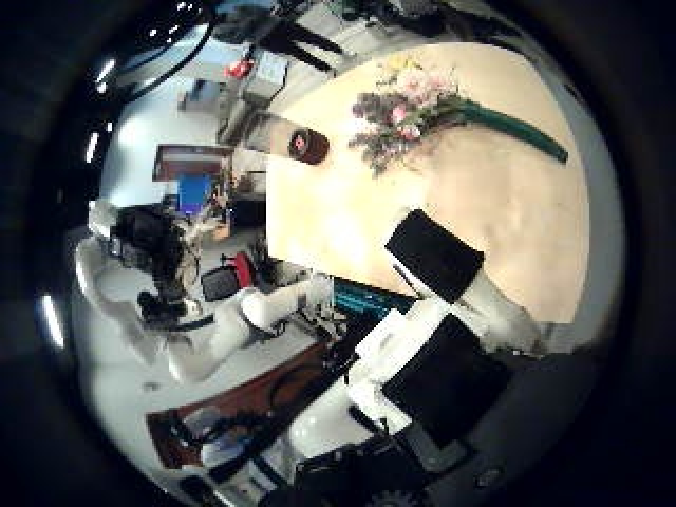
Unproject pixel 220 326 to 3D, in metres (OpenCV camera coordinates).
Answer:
(-0.346, 0.235, 0.395)

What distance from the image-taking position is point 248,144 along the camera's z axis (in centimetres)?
35.9

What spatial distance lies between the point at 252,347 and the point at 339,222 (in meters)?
1.827

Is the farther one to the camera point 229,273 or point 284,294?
point 229,273

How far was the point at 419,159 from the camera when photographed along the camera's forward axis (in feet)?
1.033

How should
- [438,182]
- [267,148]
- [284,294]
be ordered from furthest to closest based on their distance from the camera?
[284,294], [267,148], [438,182]

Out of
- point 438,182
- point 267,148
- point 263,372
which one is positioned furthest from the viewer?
point 263,372

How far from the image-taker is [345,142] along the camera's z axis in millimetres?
440

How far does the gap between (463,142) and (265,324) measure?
0.681 m

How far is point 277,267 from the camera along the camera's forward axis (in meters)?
2.233

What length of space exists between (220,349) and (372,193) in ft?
2.093

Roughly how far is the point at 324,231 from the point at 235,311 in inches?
15.67

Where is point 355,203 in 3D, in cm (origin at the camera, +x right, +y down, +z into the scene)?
(6.5, -13.3, 45.0)

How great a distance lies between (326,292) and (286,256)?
26.5cm

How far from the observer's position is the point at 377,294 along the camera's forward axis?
0.498 m

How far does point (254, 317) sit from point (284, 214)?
46.1 cm

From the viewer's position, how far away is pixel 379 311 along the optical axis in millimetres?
497

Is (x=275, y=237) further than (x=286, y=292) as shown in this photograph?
Yes

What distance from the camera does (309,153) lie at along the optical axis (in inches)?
17.84

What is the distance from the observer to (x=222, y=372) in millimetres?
1092

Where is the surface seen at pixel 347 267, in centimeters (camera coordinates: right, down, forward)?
(4.4, 5.5, 50.0)

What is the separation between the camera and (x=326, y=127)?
0.478 metres

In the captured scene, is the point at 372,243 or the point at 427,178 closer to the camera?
the point at 427,178
